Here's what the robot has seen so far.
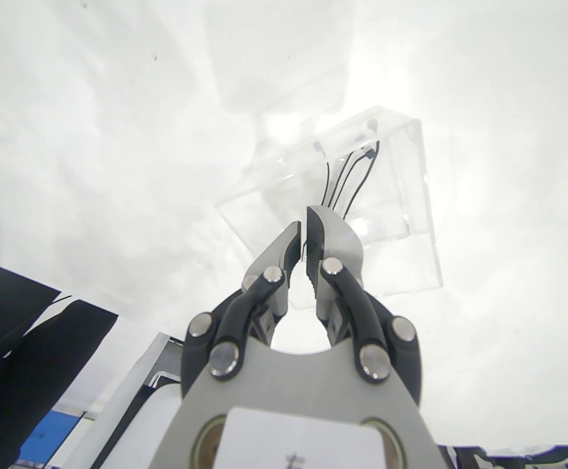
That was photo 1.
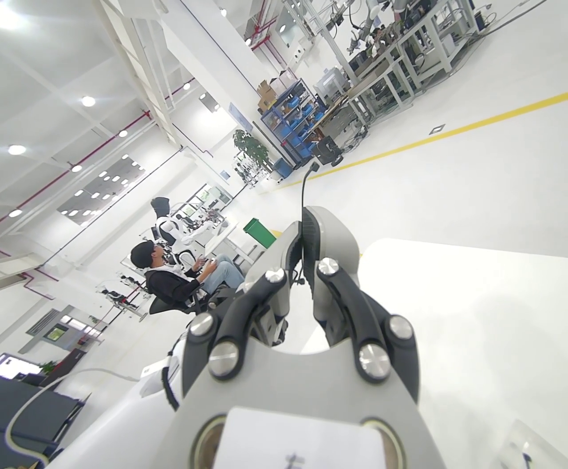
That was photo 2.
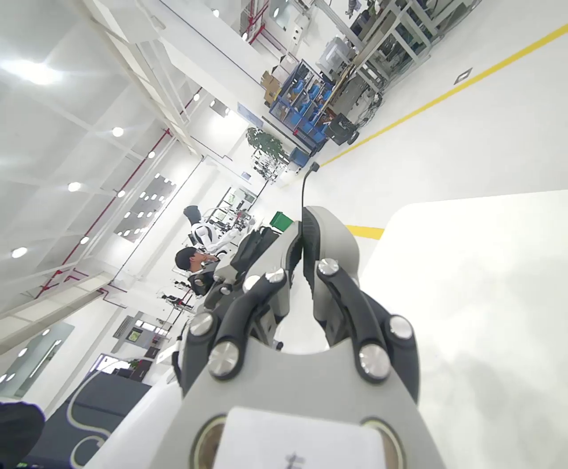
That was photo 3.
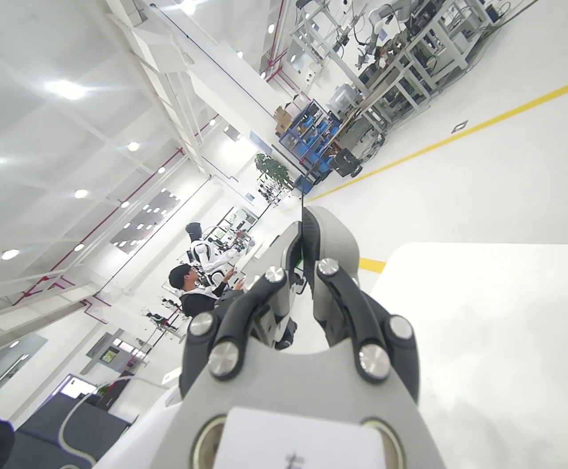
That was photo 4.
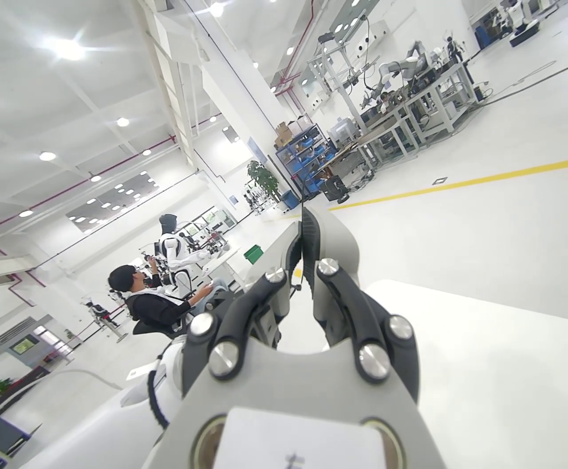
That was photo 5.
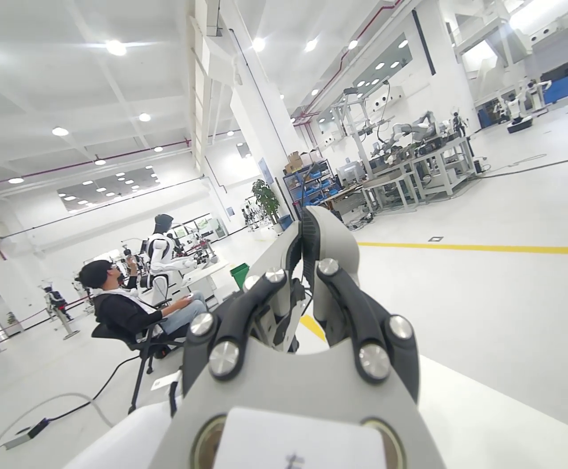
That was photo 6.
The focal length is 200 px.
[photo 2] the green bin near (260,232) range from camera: 2.667 m
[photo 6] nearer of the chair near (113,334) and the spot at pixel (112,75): The chair near (113,334)
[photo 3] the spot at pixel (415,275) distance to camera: 0.354 m
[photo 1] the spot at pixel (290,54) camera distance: 0.093 m
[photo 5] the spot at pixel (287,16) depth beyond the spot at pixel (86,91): 1.242 m
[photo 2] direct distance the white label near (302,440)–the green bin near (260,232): 2.682 m
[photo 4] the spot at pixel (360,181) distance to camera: 3.197 m
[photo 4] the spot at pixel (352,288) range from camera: 0.077 m
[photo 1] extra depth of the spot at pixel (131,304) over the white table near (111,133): 0.122 m
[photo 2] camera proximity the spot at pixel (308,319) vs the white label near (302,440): The white label near (302,440)
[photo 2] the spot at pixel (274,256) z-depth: 0.096 m
